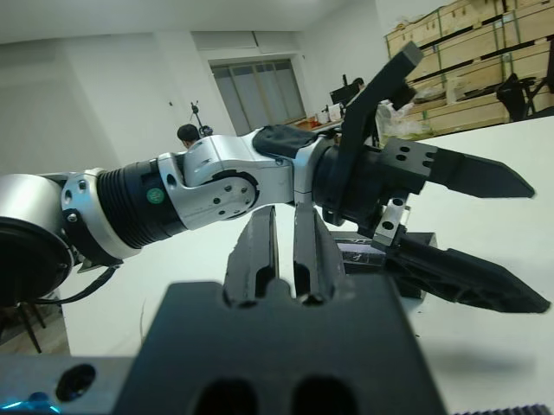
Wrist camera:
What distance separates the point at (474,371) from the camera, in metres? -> 0.13 metres
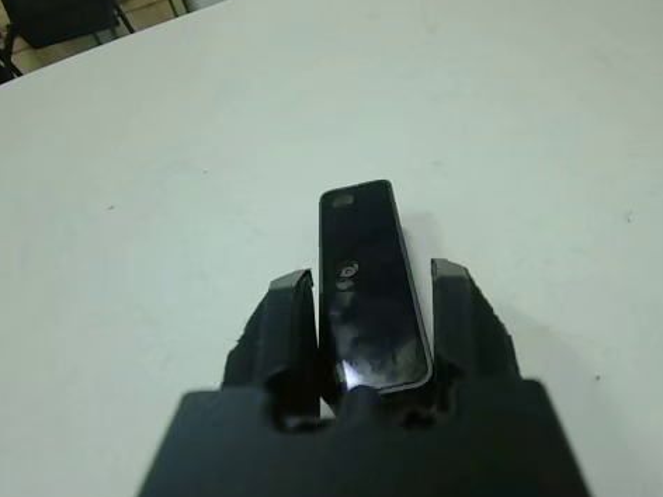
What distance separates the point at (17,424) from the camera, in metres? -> 0.14 metres
